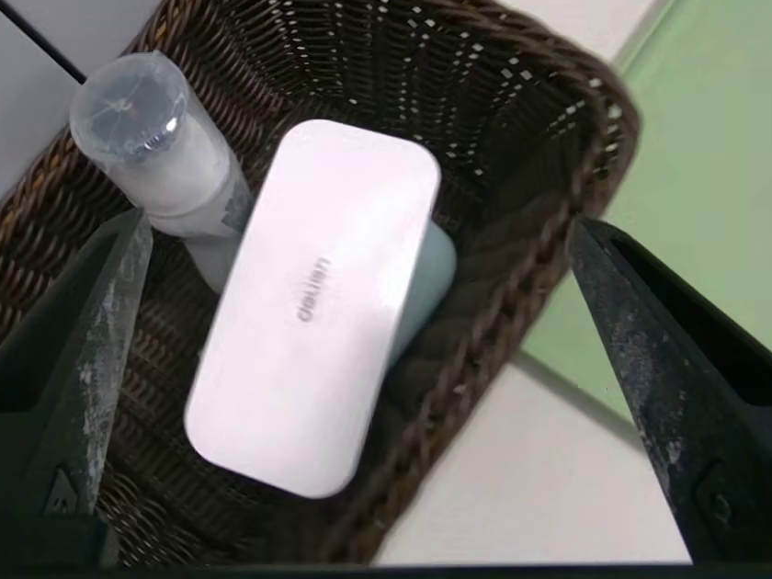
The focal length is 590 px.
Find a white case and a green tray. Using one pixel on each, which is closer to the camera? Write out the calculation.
White case: at (311, 304), depth ≈ 21.0 cm
Green tray: at (760, 189), depth ≈ 28.8 cm
Depths: 21.0 < 28.8
Answer: white case
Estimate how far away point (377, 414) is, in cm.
22.7
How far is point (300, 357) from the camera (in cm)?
20.6
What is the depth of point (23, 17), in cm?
21.8
